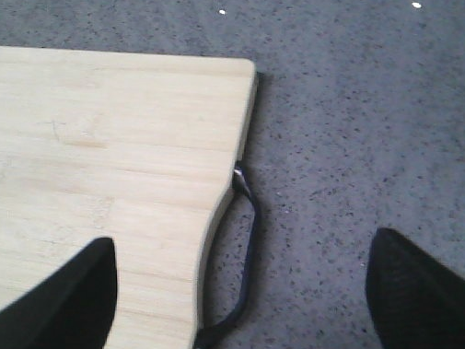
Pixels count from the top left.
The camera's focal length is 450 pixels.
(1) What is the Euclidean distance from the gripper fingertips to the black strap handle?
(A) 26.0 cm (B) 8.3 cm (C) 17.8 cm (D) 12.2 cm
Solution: (D) 12.2 cm
